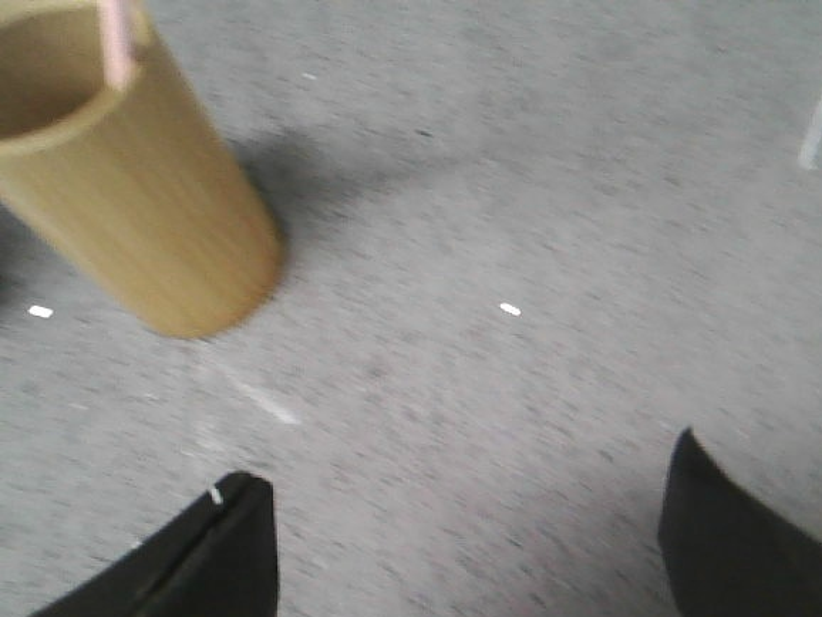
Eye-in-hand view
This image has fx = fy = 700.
Input: In this wrist photo, which way must the pink chopstick @ (111, 53) be shifted sideways to sit at the horizontal centre?
Output: right
Input: For reaching the pink chopstick @ (111, 53), does the bamboo holder @ (124, 176) go up or down in the picture?
Output: up
Input: In this photo, is the gripper on the right or the left side of the bamboo holder @ (124, 176)?
Output: right
